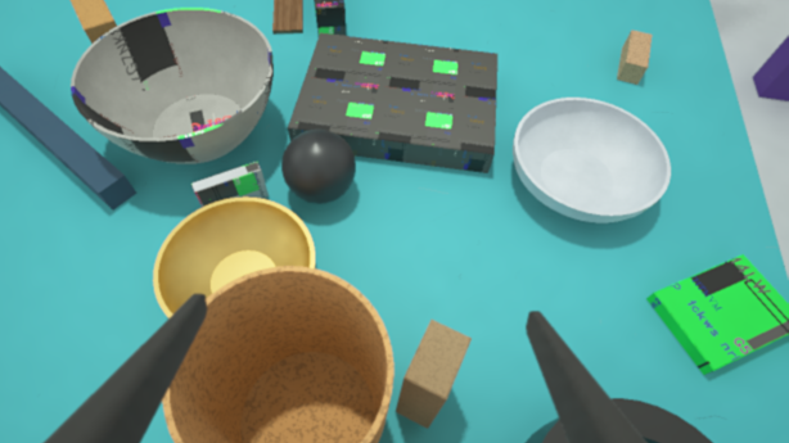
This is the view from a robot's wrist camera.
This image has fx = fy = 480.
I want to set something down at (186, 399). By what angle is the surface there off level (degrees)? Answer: 90
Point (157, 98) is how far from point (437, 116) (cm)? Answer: 24.6
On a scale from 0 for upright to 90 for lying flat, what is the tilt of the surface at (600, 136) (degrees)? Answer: 55
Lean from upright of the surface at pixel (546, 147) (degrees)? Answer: 66
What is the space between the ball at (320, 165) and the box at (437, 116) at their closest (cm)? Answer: 1.0
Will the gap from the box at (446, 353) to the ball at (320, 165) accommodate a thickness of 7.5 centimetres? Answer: Yes
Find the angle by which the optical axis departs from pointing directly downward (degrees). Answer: 33
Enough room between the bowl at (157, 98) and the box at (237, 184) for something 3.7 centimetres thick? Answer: No
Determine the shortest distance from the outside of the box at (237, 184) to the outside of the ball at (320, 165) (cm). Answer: 1.5
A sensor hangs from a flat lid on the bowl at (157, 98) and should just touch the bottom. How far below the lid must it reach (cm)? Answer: 6.3
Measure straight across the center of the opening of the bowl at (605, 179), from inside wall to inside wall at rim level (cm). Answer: 11.4
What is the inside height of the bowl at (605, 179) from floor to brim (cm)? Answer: 3.1
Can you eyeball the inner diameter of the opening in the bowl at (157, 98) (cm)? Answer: 14.3
